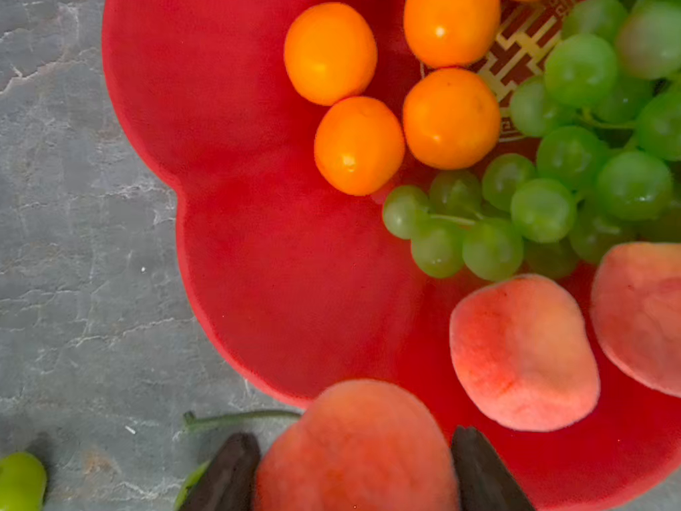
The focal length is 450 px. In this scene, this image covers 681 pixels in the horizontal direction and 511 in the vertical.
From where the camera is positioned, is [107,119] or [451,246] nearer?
[451,246]

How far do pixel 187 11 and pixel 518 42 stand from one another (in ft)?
0.384

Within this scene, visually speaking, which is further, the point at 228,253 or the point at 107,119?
the point at 107,119

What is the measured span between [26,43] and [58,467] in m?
0.192

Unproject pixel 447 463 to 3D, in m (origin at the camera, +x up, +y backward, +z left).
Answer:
(-0.035, -0.086, -0.020)

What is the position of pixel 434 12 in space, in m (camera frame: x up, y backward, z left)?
(0.073, -0.136, -0.030)

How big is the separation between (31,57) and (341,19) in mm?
159

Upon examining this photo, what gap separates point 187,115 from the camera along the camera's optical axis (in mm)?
149

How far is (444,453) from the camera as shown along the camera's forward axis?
0.286ft

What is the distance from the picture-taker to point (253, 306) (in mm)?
151

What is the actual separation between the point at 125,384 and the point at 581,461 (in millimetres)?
190

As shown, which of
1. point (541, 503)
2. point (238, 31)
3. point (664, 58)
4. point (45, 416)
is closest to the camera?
point (664, 58)

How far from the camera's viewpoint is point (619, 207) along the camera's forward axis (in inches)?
4.87

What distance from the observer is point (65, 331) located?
8.86 inches

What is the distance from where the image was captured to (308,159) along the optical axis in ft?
0.554

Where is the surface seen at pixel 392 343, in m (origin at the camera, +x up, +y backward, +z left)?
(-0.026, -0.154, -0.017)

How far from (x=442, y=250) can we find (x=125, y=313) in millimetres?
151

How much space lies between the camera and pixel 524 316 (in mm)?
125

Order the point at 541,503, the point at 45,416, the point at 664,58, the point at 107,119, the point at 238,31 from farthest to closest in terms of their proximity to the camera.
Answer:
the point at 45,416 → the point at 107,119 → the point at 238,31 → the point at 541,503 → the point at 664,58

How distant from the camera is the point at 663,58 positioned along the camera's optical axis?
109 millimetres

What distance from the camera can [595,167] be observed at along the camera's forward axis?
128mm

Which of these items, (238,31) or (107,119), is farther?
(107,119)

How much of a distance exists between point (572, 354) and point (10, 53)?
0.857 ft
